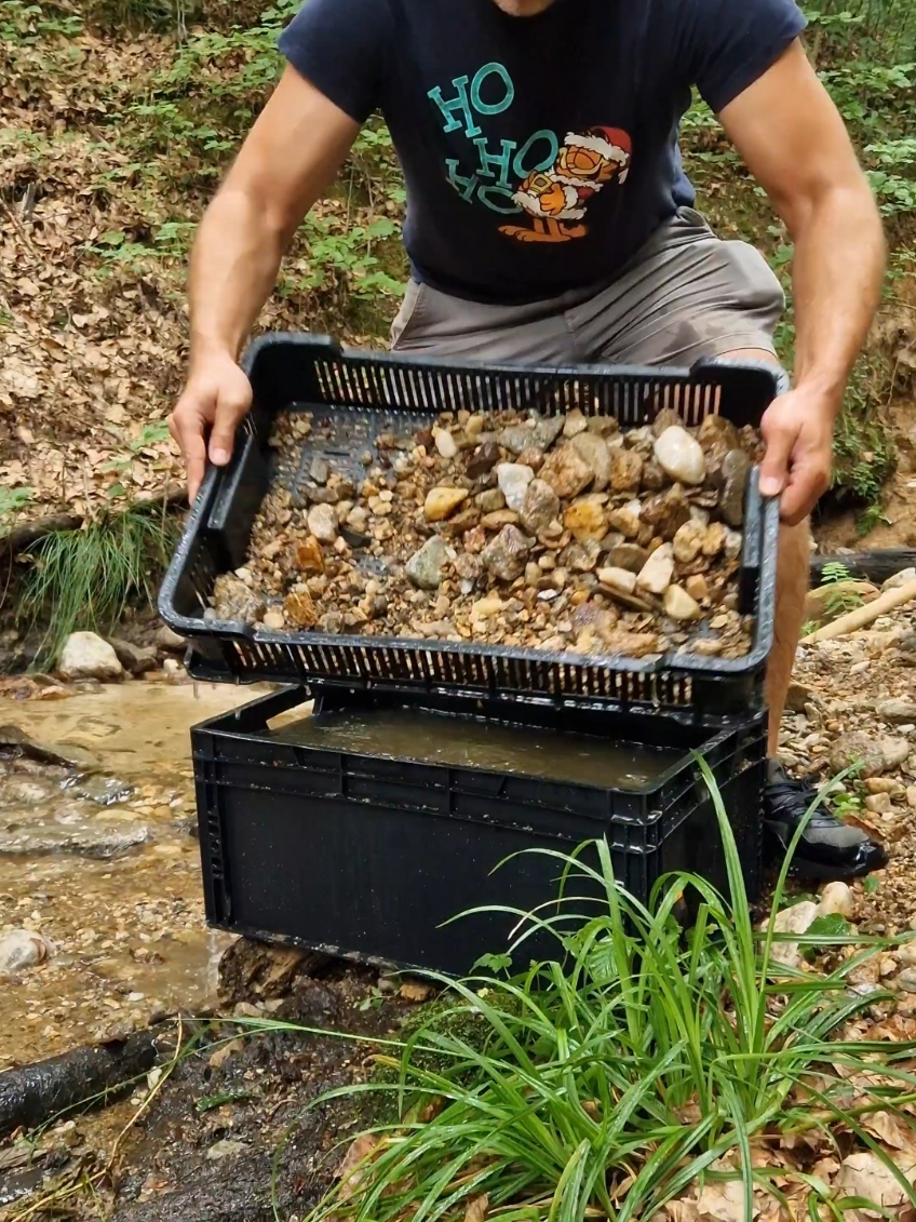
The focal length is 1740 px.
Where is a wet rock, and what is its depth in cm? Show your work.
Location: (735, 486)
Opposite edges: (730, 525), (737, 450)
Size in the image = √((737 − 730)² + (525 − 450)²) = 75 px
Actual size ≈ 7.5 cm
Distance from the camera = focal length × actual size / size in the image = 1740 × 7.5 / 75 = 174.0 cm
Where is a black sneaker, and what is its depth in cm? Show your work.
Location: (820, 832)
Opposite edges: (766, 787), (870, 873)
Size in the image = √((870 − 766)² + (873 − 787)²) = 135 px
Actual size ≈ 13.6 cm
Distance from the camera = focal length × actual size / size in the image = 1740 × 13.6 / 135 = 175.3 cm
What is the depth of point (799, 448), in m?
1.639
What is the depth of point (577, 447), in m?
1.794
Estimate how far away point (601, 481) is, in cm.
177.3
